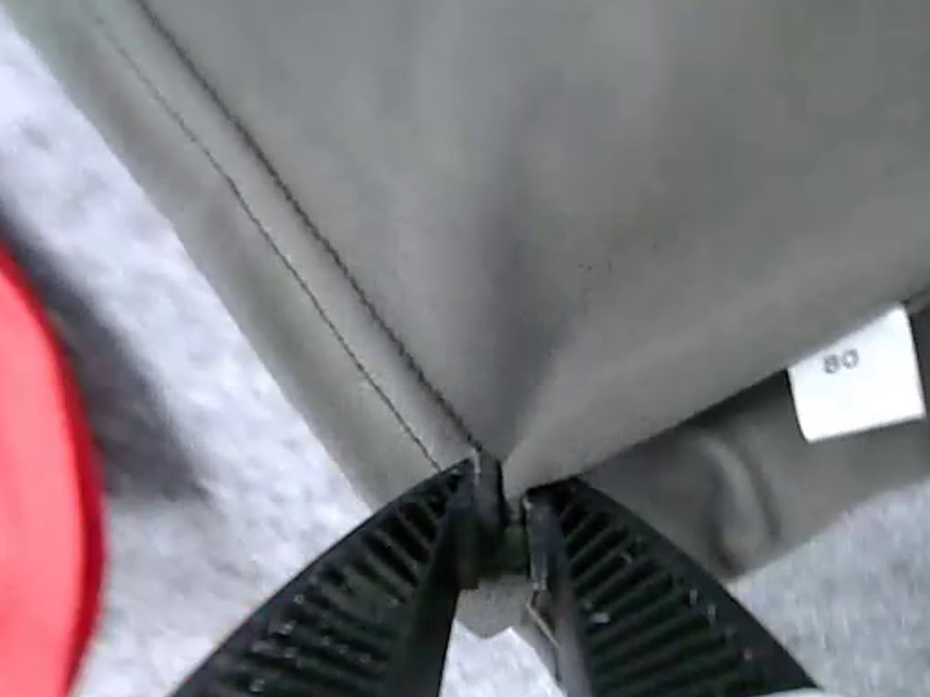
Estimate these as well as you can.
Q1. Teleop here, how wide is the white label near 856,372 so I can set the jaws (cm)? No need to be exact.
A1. Roughly 2 centimeters

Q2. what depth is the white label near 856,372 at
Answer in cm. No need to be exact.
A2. Roughly 14 centimeters

